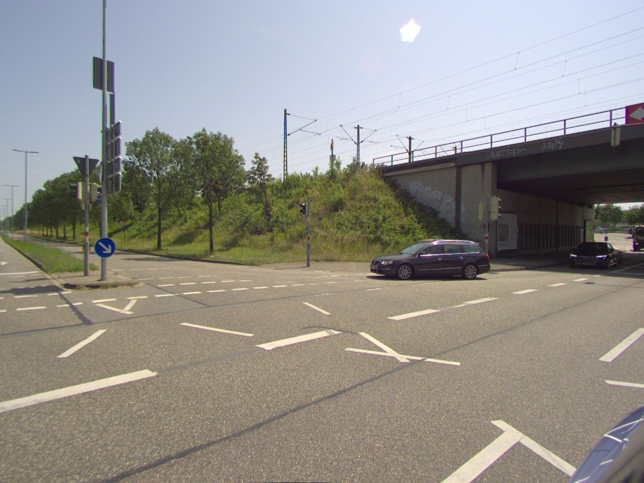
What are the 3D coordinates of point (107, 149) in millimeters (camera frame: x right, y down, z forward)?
(-6687, -2756, 11985)

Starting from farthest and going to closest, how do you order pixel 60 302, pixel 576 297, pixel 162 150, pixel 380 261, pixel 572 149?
pixel 162 150 > pixel 572 149 > pixel 380 261 > pixel 576 297 > pixel 60 302

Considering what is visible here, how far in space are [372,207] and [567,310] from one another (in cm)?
2027

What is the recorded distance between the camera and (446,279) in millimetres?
15315

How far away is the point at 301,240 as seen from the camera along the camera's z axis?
27.8 metres

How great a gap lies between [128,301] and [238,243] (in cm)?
2470

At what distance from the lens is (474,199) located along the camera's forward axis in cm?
2806

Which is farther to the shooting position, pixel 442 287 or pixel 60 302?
pixel 442 287

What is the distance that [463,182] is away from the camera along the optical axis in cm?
2865

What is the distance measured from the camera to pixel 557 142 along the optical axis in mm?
23719

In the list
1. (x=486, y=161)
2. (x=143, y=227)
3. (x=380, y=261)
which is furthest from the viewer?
(x=143, y=227)

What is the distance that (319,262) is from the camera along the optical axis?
21605 millimetres

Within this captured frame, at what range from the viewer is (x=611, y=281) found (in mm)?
15116

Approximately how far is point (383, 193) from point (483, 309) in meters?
22.9

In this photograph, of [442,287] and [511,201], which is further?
[511,201]

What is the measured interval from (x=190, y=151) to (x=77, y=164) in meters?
11.8

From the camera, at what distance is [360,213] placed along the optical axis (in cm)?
2784

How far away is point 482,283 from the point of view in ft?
44.4

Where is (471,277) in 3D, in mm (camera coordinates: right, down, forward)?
(5755, 1323, 15897)

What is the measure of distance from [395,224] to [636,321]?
1965cm

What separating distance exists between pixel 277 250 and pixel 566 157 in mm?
18808

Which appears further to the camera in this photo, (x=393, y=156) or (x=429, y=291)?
(x=393, y=156)

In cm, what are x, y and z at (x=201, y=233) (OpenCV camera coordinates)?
(-1318, -80, 4260)
